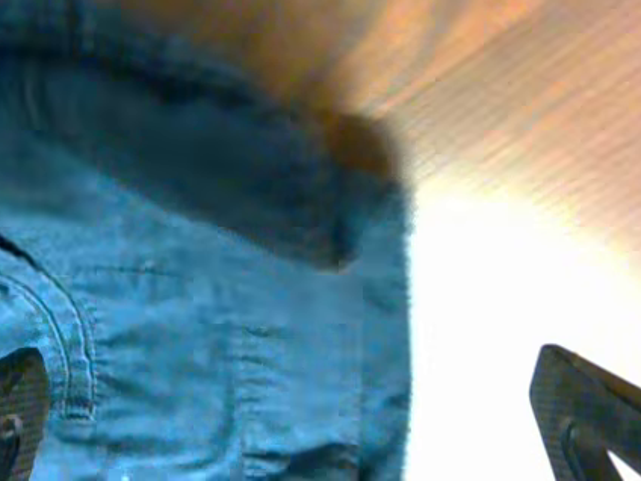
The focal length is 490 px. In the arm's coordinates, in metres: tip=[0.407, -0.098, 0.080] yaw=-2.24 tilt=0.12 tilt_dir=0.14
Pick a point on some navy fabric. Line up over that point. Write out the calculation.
Navy fabric: at (50, 158)
Spot straight below the gripper: (308, 221)
Gap right in the picture ≈ -0.094 m
Gap up in the picture ≈ 0.022 m
Picture right, in the arm's axes = (cos(yaw), sin(yaw)) = (cos(-2.24), sin(-2.24)) = (-0.620, -0.784)
Picture up, in the arm's axes = (-sin(yaw), cos(yaw)) = (0.784, -0.620)
Move = gap right × picture right + gap up × picture up = -0.094 × (-0.620, -0.784) + 0.022 × (0.784, -0.620) = (0.076, 0.060) m
New position = tip + move = (0.407, -0.098) + (0.076, 0.060) = (0.483, -0.038) m
Distance to move = √(0.076² + 0.060²) = 0.097 m
Lined up to begin with (within 0.02 m)? 0.097 ≥ 0.02, so no
